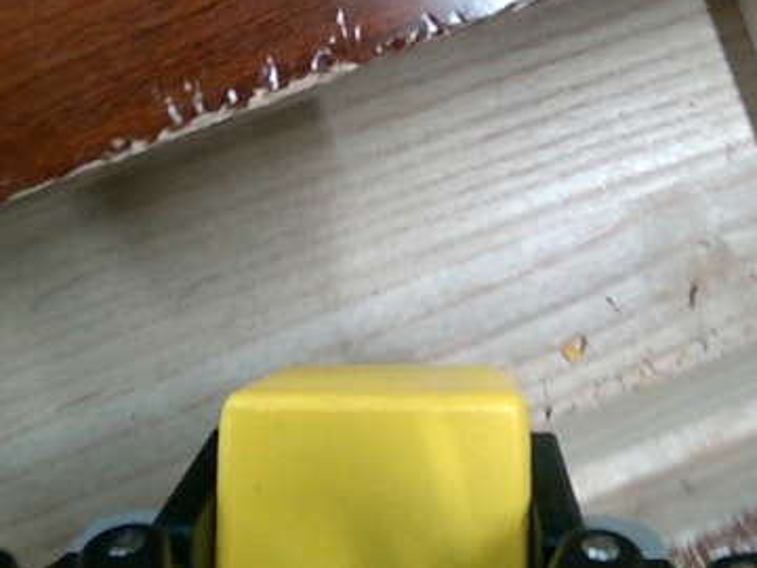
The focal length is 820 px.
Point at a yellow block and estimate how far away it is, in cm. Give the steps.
Position in the image: (375, 482)
Edges: (217, 523), (526, 523)
Apparent span = 526 - 217 = 309 px
Actual span ≈ 4.8 cm
Distance = focal length × actual span / apparent span = 820 × 4.8 / 309 = 12.7 cm
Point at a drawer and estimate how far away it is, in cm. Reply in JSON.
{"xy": [650, 192], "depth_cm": 25.1}
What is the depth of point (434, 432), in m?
0.13
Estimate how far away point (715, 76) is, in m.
0.25
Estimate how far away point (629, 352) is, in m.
0.25
